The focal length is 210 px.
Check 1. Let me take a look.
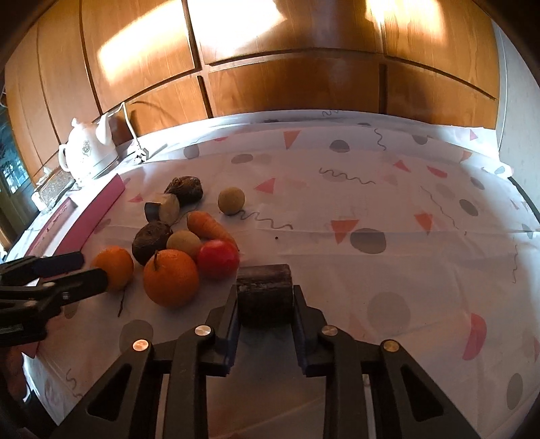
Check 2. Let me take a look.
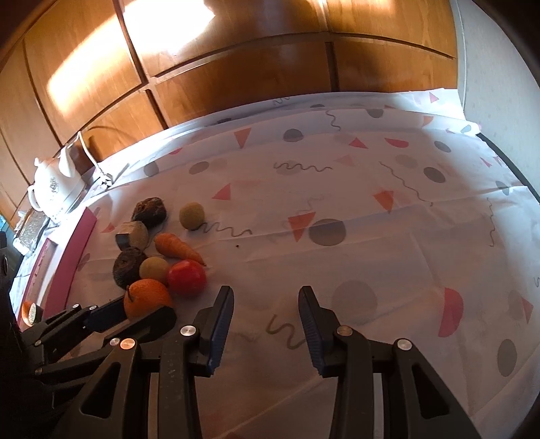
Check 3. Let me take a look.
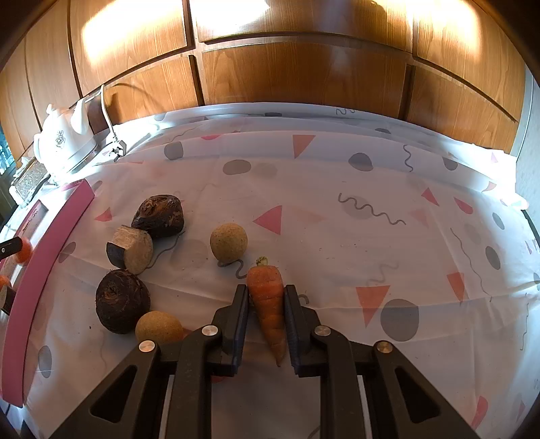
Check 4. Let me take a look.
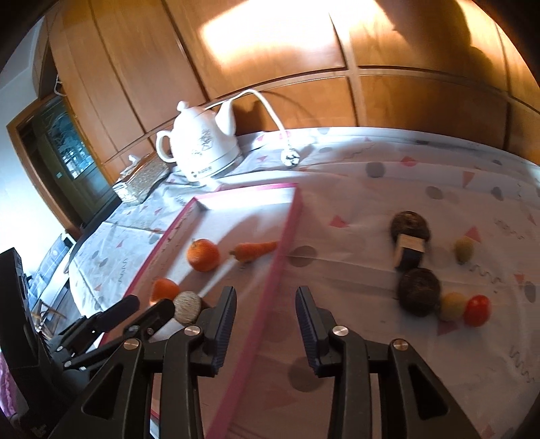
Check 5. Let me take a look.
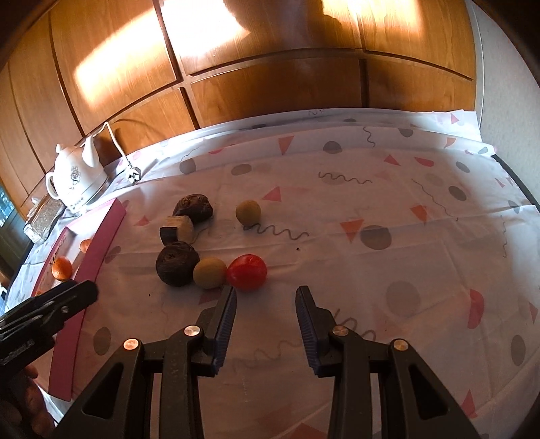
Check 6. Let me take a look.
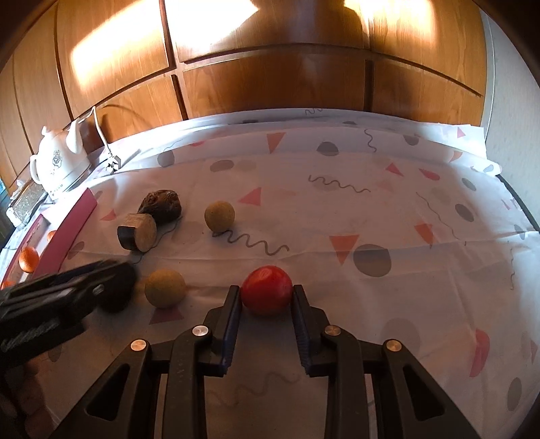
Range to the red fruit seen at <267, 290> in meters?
0.108 meters
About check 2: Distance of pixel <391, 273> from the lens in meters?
0.126 meters
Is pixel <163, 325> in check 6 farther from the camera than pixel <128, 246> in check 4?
No
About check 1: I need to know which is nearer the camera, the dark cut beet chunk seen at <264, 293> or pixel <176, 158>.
The dark cut beet chunk seen at <264, 293>
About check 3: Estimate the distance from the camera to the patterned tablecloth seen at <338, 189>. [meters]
0.188 meters
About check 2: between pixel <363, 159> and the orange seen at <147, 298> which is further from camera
Pixel <363, 159>
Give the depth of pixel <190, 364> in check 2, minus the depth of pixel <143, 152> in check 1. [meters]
-0.303 meters
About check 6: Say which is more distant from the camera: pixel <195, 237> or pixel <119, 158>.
Pixel <119, 158>
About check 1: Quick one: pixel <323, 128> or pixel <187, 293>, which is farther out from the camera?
Pixel <323, 128>
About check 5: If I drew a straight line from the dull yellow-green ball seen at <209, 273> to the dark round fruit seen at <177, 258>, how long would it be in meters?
0.036 meters
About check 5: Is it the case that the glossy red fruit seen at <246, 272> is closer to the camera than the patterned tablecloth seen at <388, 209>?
Yes
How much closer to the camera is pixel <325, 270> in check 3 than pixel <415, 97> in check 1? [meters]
0.149 meters
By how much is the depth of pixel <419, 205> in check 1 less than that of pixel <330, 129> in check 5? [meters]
0.110 meters
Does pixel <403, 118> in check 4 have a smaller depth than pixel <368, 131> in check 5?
No
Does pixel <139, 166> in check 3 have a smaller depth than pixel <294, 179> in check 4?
Yes
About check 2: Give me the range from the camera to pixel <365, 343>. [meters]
0.067 meters
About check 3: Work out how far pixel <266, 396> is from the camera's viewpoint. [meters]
0.084 meters
